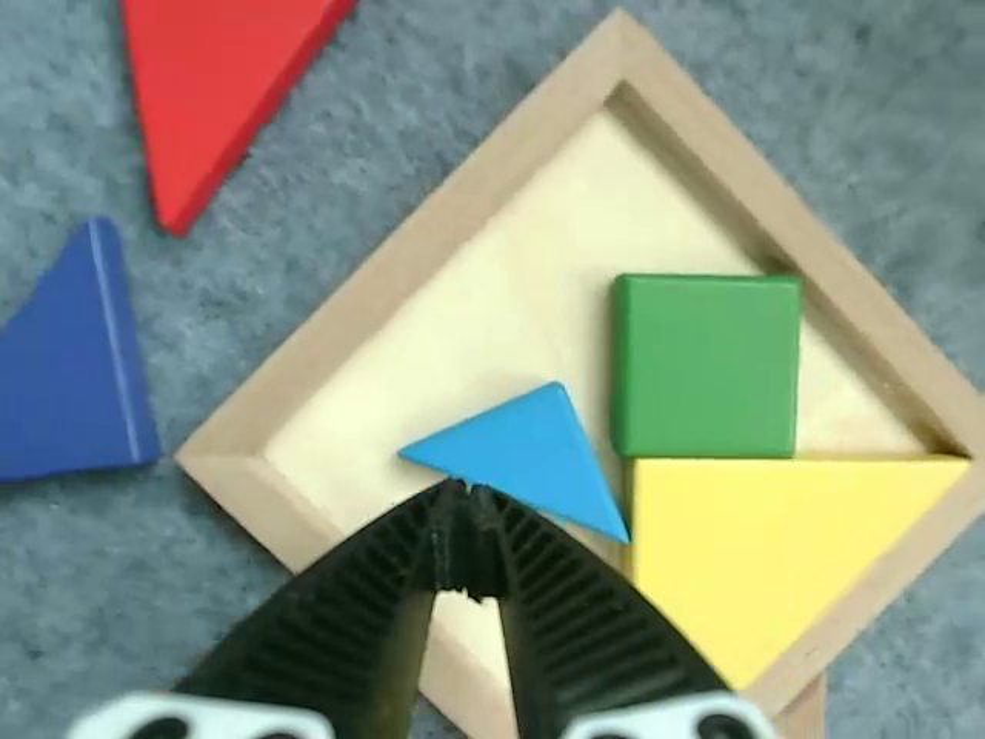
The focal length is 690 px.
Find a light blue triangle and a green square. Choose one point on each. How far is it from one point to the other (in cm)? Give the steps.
Light blue triangle: pixel (524, 453), depth ≈ 13.5 cm
Green square: pixel (707, 368), depth ≈ 13.4 cm
Offset in the image plane ≈ 3.9 cm
Depth offset = 13.5 − 13.4 = 0.1 cm
Distance = √(offset in the image plane² + depth offset²) = √(3.9² + 0.1²) = 3.9 cm
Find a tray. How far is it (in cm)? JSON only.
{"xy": [408, 254], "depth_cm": 13.1}
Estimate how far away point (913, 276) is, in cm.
14.6
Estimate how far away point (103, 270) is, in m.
0.129
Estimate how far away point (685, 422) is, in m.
0.134
